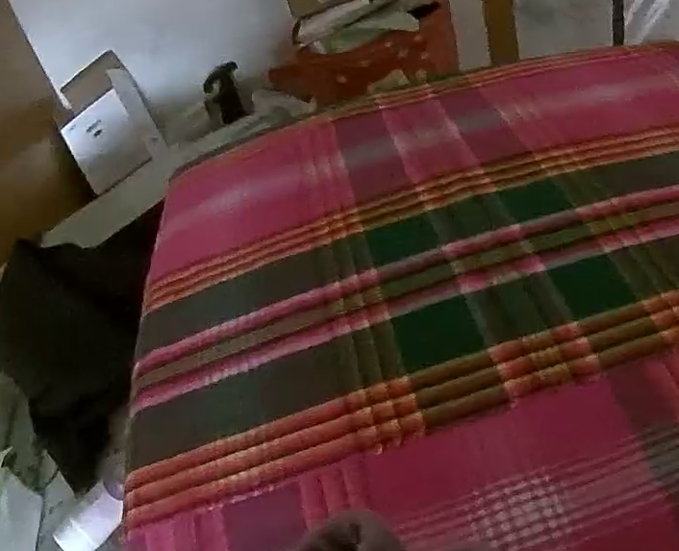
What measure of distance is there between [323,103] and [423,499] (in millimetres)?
1006

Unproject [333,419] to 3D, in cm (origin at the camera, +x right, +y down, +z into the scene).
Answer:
(-0.3, 6.2, 25.2)

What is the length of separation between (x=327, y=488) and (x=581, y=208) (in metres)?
0.202

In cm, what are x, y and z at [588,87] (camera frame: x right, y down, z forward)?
(17.6, -15.3, 41.1)

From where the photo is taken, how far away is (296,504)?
228 mm

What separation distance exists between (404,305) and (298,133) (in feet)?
0.739

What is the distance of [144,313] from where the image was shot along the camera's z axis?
1.175ft

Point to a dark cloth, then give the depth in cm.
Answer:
(62,346), 49.5 cm

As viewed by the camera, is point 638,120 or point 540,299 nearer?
point 540,299

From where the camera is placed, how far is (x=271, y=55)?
1263 mm

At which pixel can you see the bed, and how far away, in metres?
[571,317], 0.254 metres

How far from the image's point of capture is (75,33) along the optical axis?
3.799 feet

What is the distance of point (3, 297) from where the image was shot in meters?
0.522

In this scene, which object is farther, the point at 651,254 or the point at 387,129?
the point at 387,129

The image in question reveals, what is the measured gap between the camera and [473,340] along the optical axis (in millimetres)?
260

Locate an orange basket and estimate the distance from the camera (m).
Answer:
(398,48), 1.012 m

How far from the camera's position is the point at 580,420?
21.5 cm

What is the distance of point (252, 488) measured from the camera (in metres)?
0.240

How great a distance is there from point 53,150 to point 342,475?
3.857 feet
